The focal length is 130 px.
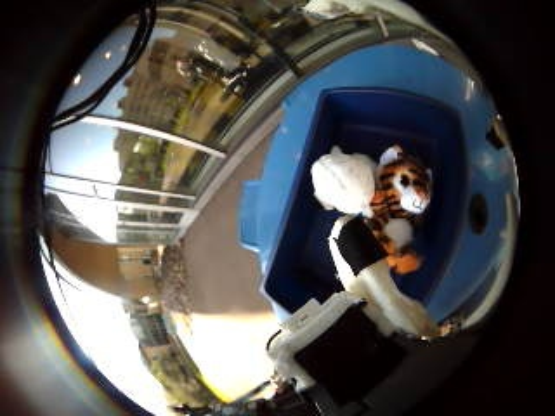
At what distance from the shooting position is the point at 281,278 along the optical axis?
9.85 inches

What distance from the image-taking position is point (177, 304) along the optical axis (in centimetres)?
379.9

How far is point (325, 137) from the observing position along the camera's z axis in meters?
0.21

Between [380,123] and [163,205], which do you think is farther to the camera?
[163,205]

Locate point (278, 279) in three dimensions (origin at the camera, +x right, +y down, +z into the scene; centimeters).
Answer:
(0.2, 15.1, 24.3)

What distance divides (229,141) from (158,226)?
9.119 feet

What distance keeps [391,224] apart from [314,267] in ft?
0.57

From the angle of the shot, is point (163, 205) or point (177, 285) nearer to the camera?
point (163, 205)

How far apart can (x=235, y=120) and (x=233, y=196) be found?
3.251ft

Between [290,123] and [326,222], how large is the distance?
0.945 feet

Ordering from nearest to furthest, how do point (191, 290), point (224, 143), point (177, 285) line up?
point (224, 143) < point (191, 290) < point (177, 285)

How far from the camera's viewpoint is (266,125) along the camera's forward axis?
4.309 feet

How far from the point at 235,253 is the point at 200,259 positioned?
1341 millimetres

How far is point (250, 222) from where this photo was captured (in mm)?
852

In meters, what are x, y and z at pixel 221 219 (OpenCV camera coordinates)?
(-0.856, 0.222, 1.911)

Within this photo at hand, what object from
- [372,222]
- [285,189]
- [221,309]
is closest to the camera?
[372,222]

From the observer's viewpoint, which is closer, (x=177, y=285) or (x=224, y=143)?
(x=224, y=143)

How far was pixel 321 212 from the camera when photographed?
258 mm

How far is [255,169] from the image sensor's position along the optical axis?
152.6 cm

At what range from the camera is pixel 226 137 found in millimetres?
1500

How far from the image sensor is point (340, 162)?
5.24 inches

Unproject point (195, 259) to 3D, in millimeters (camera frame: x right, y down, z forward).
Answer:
(-1858, 1233, 2545)

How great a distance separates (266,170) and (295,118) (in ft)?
0.57
